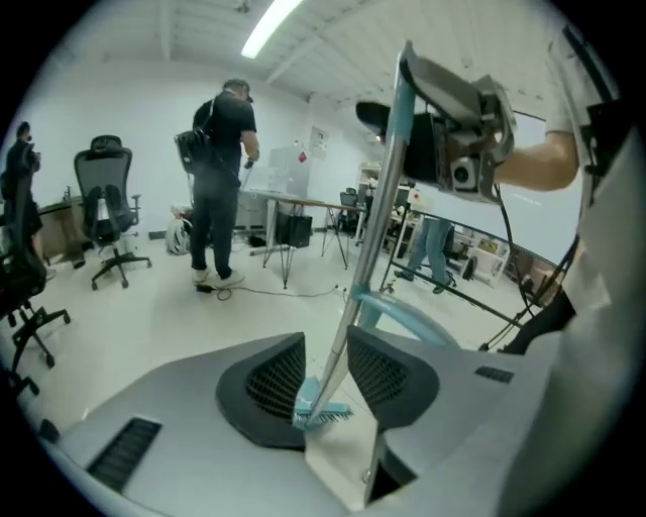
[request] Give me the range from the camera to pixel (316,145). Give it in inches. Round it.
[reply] ~103 inches
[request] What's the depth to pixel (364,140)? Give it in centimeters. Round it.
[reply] ~348 centimeters
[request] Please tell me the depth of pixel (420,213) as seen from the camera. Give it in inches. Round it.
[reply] ~38 inches
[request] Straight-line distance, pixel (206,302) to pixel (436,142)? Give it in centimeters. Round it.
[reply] ~129 centimeters
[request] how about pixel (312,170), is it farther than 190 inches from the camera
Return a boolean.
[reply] false
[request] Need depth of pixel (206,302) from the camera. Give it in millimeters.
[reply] ~882 millimeters
